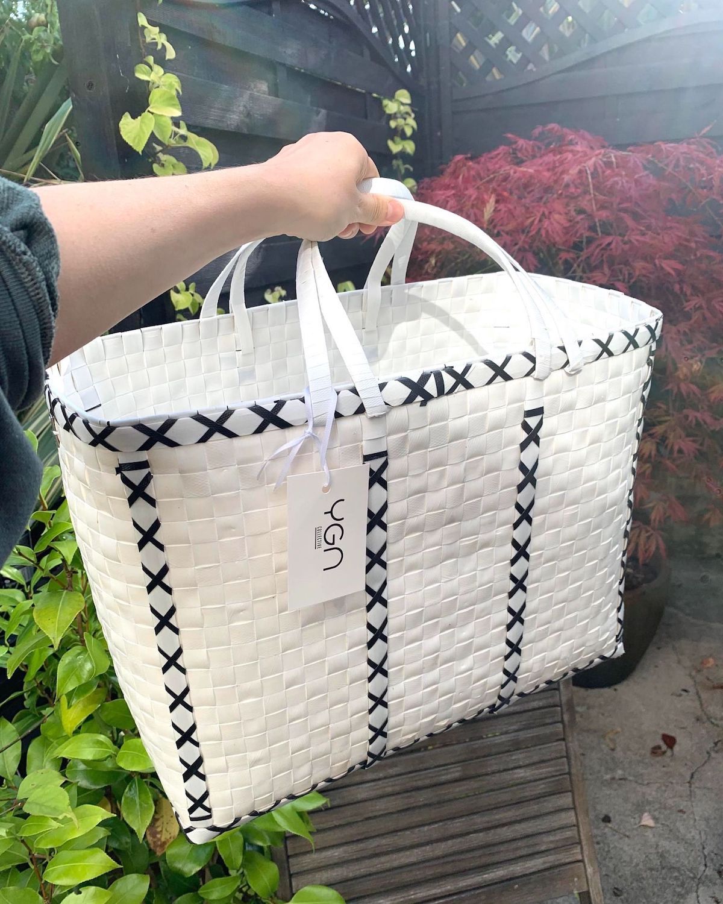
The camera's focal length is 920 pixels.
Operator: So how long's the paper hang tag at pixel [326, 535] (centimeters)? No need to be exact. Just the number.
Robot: 10
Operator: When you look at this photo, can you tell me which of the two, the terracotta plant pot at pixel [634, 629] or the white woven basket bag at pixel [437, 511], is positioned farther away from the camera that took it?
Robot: terracotta plant pot
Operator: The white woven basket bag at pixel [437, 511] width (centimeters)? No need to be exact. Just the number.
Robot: 53
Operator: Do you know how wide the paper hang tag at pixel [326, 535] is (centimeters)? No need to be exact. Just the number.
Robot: 6
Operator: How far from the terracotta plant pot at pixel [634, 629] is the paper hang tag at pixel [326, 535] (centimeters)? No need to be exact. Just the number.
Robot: 116
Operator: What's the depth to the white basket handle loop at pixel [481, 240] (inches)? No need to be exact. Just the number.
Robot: 31
